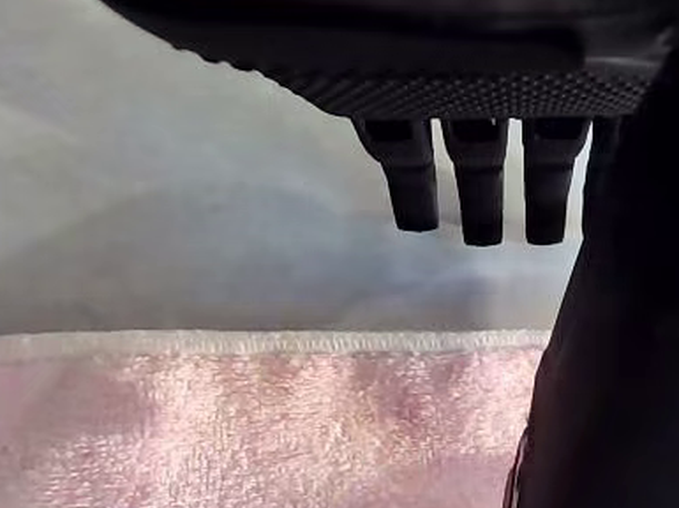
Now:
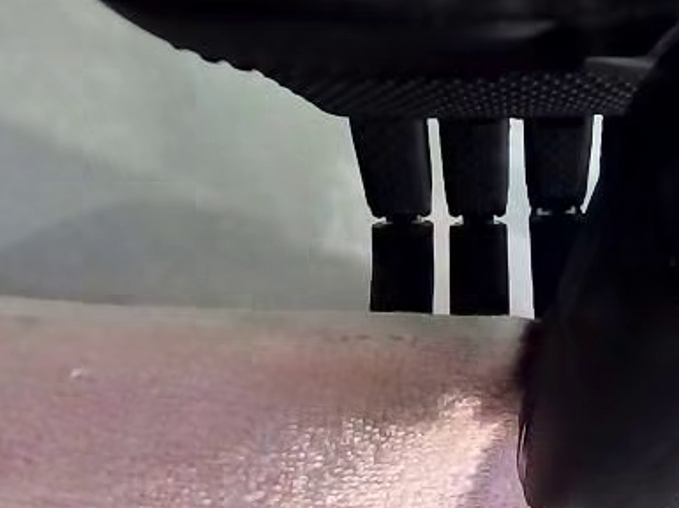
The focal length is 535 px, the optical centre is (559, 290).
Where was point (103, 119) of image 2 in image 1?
hidden
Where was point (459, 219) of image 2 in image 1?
hidden
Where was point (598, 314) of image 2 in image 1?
on the gripper
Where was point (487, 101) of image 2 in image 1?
on the gripper
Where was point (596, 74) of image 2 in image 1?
on the gripper
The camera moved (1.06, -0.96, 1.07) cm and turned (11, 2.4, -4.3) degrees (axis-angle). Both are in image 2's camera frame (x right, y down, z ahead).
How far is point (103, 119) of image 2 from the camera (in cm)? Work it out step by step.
Match in image 1: hidden, so can't triangulate
Estimated depth: about 18.7 cm
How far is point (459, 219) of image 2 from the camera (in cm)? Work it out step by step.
Match in image 1: hidden, so can't triangulate
Estimated depth: about 15.1 cm
